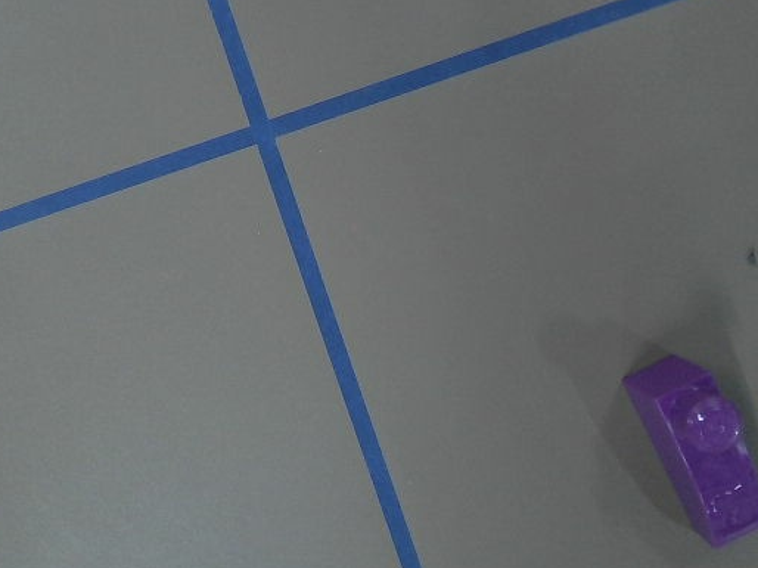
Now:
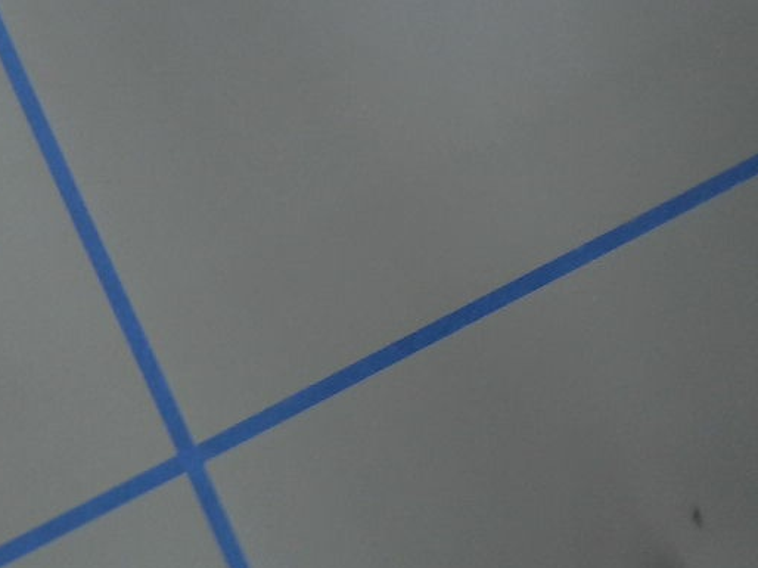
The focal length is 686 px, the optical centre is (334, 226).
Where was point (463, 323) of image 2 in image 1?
[557, 35]
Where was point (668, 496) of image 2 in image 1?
[727, 233]
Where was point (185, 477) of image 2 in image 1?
[255, 148]
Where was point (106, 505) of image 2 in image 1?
[174, 165]
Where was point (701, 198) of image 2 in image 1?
out of view
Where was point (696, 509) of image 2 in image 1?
[752, 249]
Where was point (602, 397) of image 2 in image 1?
[682, 128]
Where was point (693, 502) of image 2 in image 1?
[751, 242]
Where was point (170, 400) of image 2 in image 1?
[248, 71]
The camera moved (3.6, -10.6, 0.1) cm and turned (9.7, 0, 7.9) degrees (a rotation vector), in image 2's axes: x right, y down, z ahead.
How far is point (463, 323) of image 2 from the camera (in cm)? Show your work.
Same point in image 1: (557, 35)
Lens distortion: small
Corrected for the turn = (557, 35) rotated by (-9.7, 0, -7.9) degrees = (530, 128)
Parallax in y = 128 - 323 = -195 px
Pixels from centre = 128 - 226 = -98 px
Depth = (focal length * move down - pixels from centre * move ahead) / parallax = (686 * (-10.6) - (-98) * 0.1) / (-195) = (-7271.6 - (-9.8)) / (-195) = -7261.8 / (-195) = 37.2 cm
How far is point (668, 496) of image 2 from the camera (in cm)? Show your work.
Same point in image 1: (727, 233)
Lens distortion: small
Corrected for the turn = (727, 233) rotated by (-9.7, 0, -7.9) degrees = (736, 295)
Parallax in y = 295 - 496 = -201 px
Pixels from centre = 295 - 226 = 69 px
Depth = (focal length * move down - pixels from centre * move ahead) / parallax = (686 * (-10.6) - 69 * 0.1) / (-201) = (-7271.6 - 6.9) / (-201) = -7278.5 / (-201) = 36.2 cm
